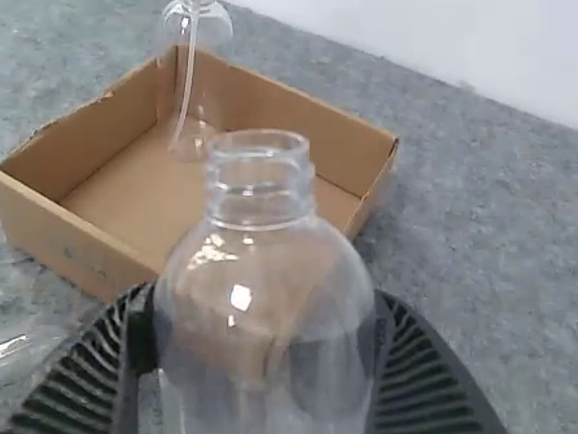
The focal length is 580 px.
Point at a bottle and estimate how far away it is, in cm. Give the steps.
Pixel: (266, 293)
Edges: (154, 310), (373, 310)
Apparent size = 373 - 154 = 219 px
True size ≈ 4.3 cm
Depth = focal length × true size / apparent size = 580 × 4.3 / 219 = 11.4 cm
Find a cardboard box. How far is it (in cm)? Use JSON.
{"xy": [93, 196], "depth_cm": 33.8}
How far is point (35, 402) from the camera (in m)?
0.088
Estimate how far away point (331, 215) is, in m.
0.349
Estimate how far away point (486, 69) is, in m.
0.456
